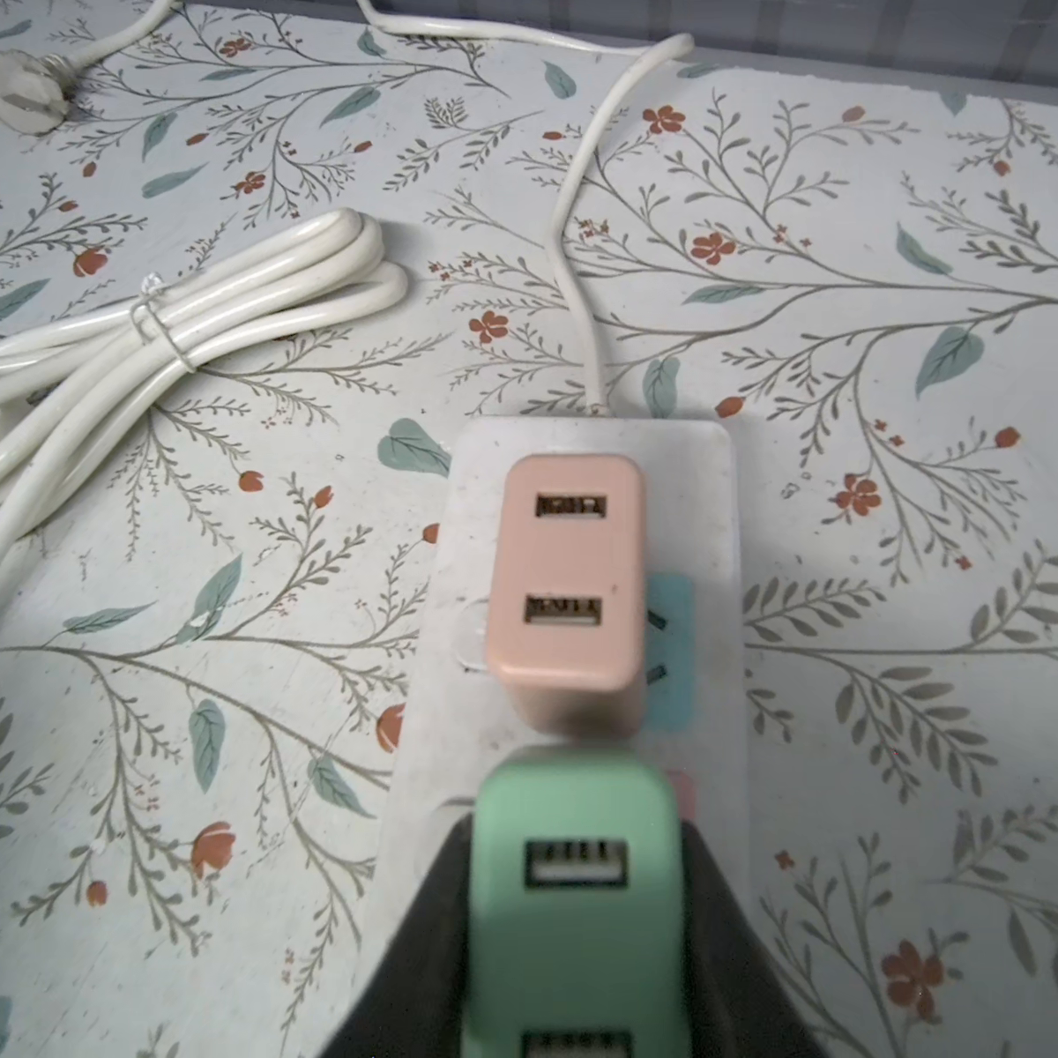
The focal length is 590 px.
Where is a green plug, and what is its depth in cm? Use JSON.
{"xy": [577, 872], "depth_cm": 7.2}
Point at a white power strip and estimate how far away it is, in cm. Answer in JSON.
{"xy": [465, 729], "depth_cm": 13.4}
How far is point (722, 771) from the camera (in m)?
0.13
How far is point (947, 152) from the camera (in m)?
0.24
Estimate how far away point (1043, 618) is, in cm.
16.2
